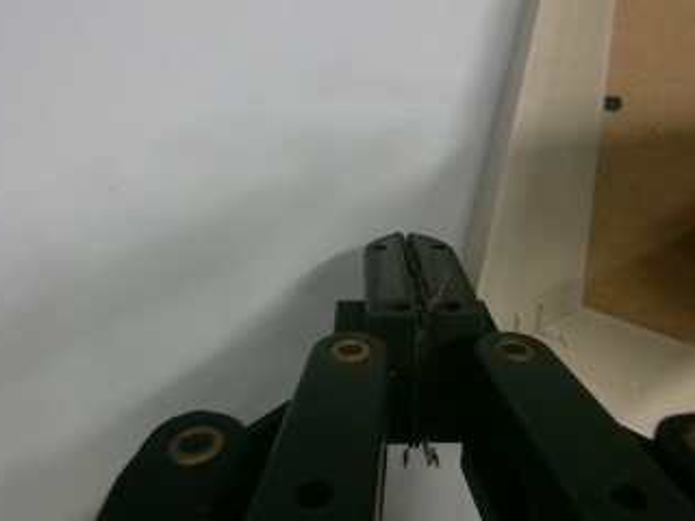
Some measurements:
distance point <439, 157> and point <177, 257>
(A) 1.9 inches
(B) 1.3 inches
(C) 2.9 inches
(C) 2.9 inches
am i right that point <177, 257> is further from camera than point <181, 44>
(A) Yes
(B) No
(B) No
Who's closer to the camera, point <394, 72> or point <496, 441>?
(A) point <496, 441>
(B) point <394, 72>
(A) point <496, 441>
Can you tell how far point <272, 150> is from the camera?
(A) 3.2 inches
(B) 5.0 inches
(B) 5.0 inches
